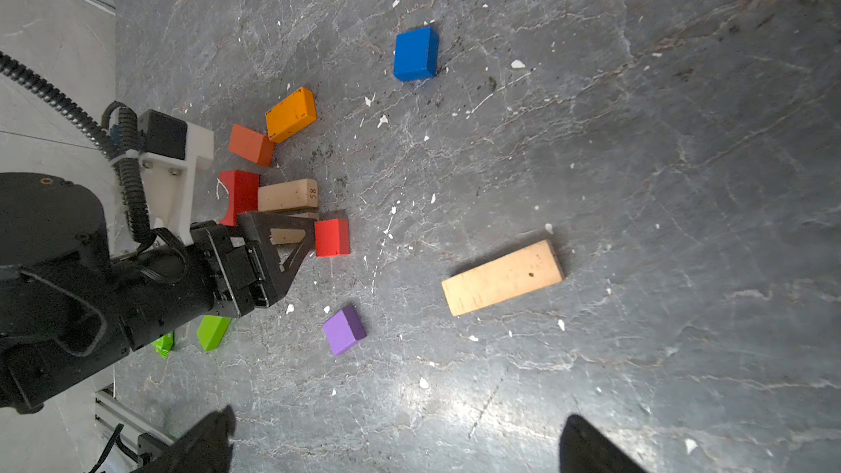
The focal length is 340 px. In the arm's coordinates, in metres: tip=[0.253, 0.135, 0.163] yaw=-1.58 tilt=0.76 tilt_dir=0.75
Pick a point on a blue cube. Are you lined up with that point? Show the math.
Blue cube: pixel (418, 44)
Spot straight below the gripper: (519, 330)
Offset right in the picture ≈ -0.064 m
Offset up in the picture ≈ 0.193 m
Picture right, in the arm's axes = (cos(yaw), sin(yaw)) = (cos(-1.58), sin(-1.58)) = (-0.009, -1.000)
Picture up, in the arm's axes = (-sin(yaw), cos(yaw)) = (1.000, -0.009)
Move = offset right * picture right + offset up * picture up = -0.064 * (-0.009, -1.000) + 0.193 * (1.000, -0.009) = (0.194, 0.062) m
New position = tip + move = (0.253, 0.135) + (0.194, 0.062) = (0.447, 0.197) m
Distance to move = sqrt(0.194^2 + 0.062^2) = 0.204 m
Lined up (within 0.02 m)? 0.204 >= 0.02, so no
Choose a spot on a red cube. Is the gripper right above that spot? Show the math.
Red cube: pixel (331, 231)
Spot straight below the gripper: (519, 330)
Offset right in the picture ≈ -0.155 m
Offset up in the picture ≈ 0.068 m
Picture right, in the arm's axes = (cos(yaw), sin(yaw)) = (cos(-1.58), sin(-1.58)) = (-0.009, -1.000)
Picture up, in the arm's axes = (-sin(yaw), cos(yaw)) = (1.000, -0.009)
Move = offset right * picture right + offset up * picture up = -0.155 * (-0.009, -1.000) + 0.068 * (1.000, -0.009) = (0.069, 0.154) m
New position = tip + move = (0.253, 0.135) + (0.069, 0.154) = (0.322, 0.289) m
Distance to move = sqrt(0.069^2 + 0.154^2) = 0.169 m
Lined up (within 0.02 m)? 0.169 >= 0.02, so no
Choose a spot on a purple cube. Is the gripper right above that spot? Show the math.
Purple cube: pixel (344, 331)
Spot straight below the gripper: (519, 330)
Offset right in the picture ≈ -0.140 m
Offset up in the picture ≈ -0.013 m
Picture right, in the arm's axes = (cos(yaw), sin(yaw)) = (cos(-1.58), sin(-1.58)) = (-0.009, -1.000)
Picture up, in the arm's axes = (-sin(yaw), cos(yaw)) = (1.000, -0.009)
Move = offset right * picture right + offset up * picture up = -0.140 * (-0.009, -1.000) + (-0.013) * (1.000, -0.009) = (-0.012, 0.140) m
New position = tip + move = (0.253, 0.135) + (-0.012, 0.140) = (0.241, 0.275) m
Distance to move = sqrt((-0.012)^2 + 0.140^2) = 0.141 m
Lined up (within 0.02 m)? 0.141 >= 0.02, so no
